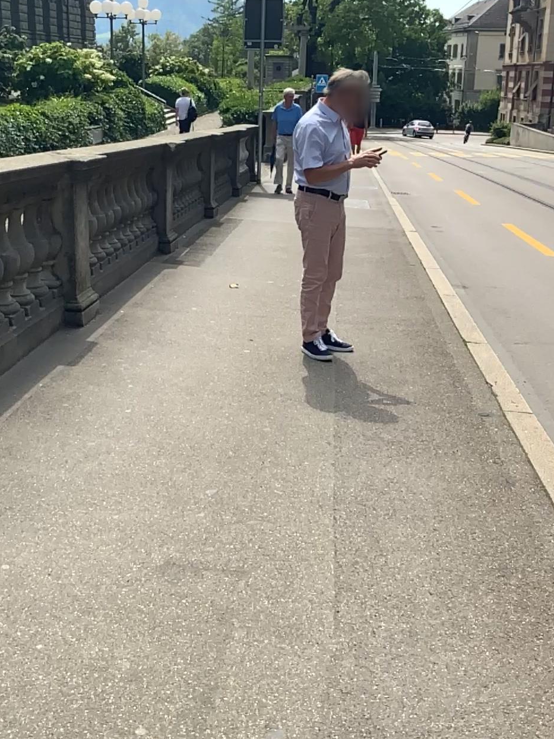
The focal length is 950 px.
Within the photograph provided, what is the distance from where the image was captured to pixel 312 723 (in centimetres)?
235

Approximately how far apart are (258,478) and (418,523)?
0.66 meters

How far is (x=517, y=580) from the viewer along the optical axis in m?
3.09

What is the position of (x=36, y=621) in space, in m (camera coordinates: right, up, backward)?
(-0.67, -0.69, -2.66)

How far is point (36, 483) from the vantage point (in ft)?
11.6

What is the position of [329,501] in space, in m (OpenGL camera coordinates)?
(0.20, -0.49, -3.61)

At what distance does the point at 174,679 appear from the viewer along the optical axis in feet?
8.10

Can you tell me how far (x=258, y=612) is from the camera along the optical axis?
9.23 ft

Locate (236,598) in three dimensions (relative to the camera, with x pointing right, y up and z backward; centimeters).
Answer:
(-12, -68, -287)

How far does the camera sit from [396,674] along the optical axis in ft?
8.43

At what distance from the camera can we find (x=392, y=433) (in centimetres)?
436

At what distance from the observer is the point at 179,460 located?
387 centimetres

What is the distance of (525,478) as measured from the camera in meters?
3.91
